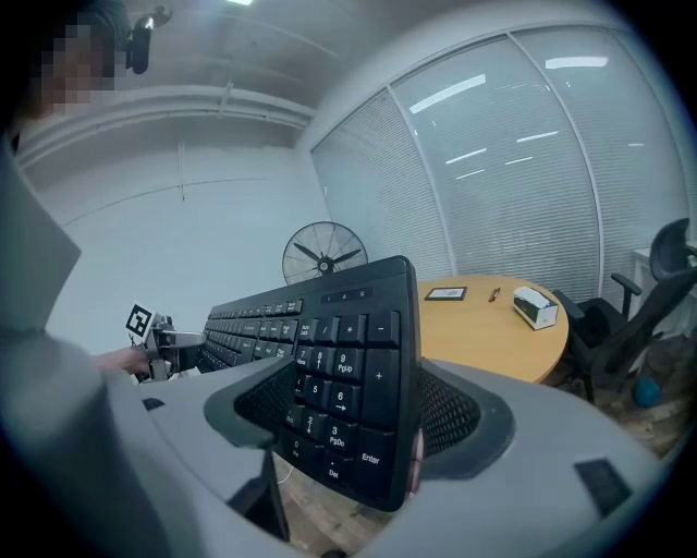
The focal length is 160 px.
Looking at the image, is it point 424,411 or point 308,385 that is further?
point 308,385

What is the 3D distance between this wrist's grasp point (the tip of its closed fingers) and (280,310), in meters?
0.060

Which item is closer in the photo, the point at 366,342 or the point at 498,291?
the point at 366,342

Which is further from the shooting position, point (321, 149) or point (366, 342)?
point (321, 149)

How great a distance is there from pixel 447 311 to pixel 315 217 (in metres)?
1.361

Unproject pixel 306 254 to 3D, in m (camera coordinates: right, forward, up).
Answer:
(-0.333, 1.233, 0.178)

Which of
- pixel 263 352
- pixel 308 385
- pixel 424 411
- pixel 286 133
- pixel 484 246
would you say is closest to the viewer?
pixel 424 411

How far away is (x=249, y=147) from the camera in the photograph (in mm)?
1261

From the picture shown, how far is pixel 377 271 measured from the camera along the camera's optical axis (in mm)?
109

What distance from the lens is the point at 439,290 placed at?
2.853 feet

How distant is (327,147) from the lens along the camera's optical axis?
109.6 cm

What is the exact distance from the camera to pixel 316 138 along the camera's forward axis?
1.214 metres

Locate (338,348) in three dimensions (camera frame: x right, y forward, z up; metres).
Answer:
(-0.007, 0.099, -0.045)

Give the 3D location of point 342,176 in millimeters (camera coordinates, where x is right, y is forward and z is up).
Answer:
(-54, 1092, 744)

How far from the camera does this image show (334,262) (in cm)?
130.3

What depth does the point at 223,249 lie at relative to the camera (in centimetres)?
107.2

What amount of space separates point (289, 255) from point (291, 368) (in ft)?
3.902

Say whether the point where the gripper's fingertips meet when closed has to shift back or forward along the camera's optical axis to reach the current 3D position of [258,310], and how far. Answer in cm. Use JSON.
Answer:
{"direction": "forward", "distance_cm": 3.6}

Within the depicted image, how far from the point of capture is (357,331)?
0.097 meters

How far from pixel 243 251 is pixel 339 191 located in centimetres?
87.5

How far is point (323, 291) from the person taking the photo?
0.119 meters

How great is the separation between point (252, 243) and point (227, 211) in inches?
13.80

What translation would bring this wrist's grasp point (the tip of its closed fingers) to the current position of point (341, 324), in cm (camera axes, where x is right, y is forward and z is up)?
(0.2, -0.3, 2.3)

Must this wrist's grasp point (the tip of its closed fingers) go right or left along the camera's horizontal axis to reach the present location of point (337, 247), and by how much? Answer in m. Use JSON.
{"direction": "left", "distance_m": 0.093}

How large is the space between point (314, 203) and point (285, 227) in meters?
0.390

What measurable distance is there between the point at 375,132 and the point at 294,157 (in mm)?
991

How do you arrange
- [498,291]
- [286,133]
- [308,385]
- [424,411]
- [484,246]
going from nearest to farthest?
[424,411] < [308,385] < [498,291] < [484,246] < [286,133]
